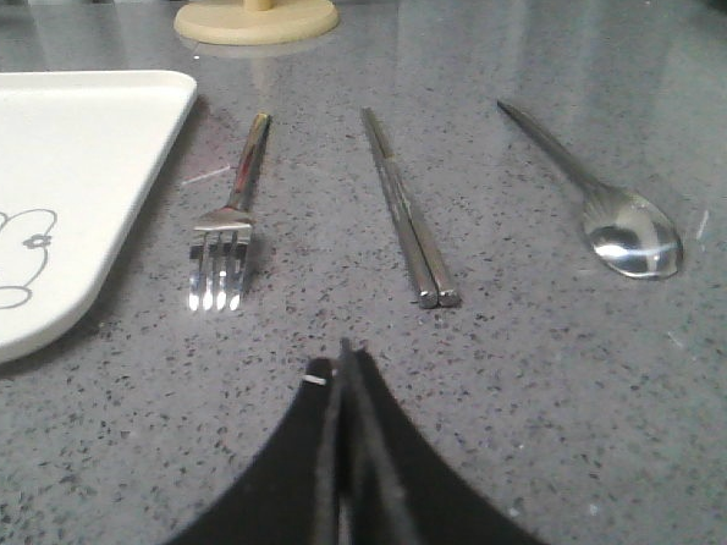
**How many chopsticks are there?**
There are two chopsticks.

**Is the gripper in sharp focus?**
No, it's blurry.

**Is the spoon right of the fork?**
Yes, the spoon is to the right of the fork.

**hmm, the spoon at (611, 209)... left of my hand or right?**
Right.

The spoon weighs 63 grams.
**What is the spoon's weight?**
63 grams

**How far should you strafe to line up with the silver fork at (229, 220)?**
5 cm left.

